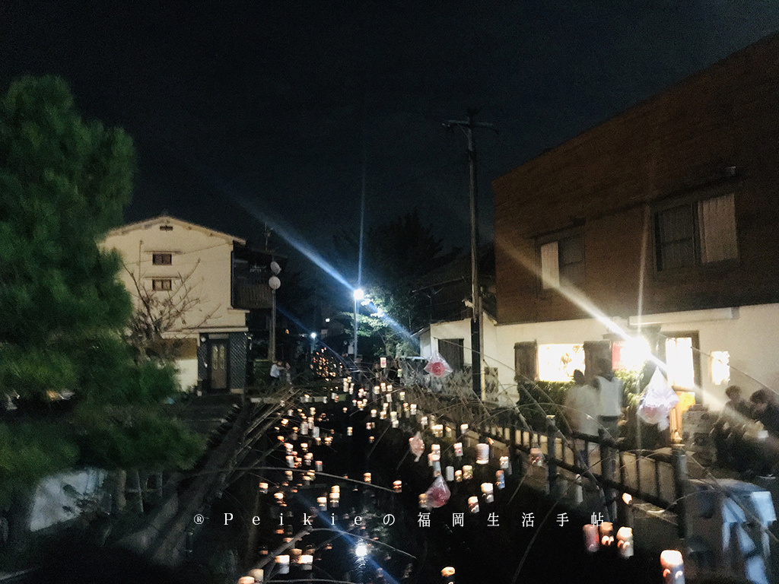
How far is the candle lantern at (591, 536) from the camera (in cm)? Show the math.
Endpoints: (589, 524), (593, 552)
True span ≈ 33.3 cm
Apparent span = √((593 − 589)² + (552 − 524)²) = 28 px
Focal length ≈ 550 px
Distance from the camera = focal length × true span ÷ apparent span = 550 × 33.3 ÷ 28 = 654.1 cm
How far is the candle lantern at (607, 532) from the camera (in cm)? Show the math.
Endpoints: (605, 521), (607, 546)
True span ≈ 29.2 cm
Apparent span = √((607 − 605)² + (546 − 521)²) = 25 px
Distance from the camera = focal length × true span ÷ apparent span = 550 × 29.2 ÷ 25 = 642.4 cm
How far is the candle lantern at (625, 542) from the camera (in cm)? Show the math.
Endpoints: (623, 526), (626, 558)
True span ≈ 35.1 cm
Apparent span = √((626 − 623)² + (558 − 526)²) = 32 px
Distance from the camera = focal length × true span ÷ apparent span = 550 × 35.1 ÷ 32 = 603.3 cm
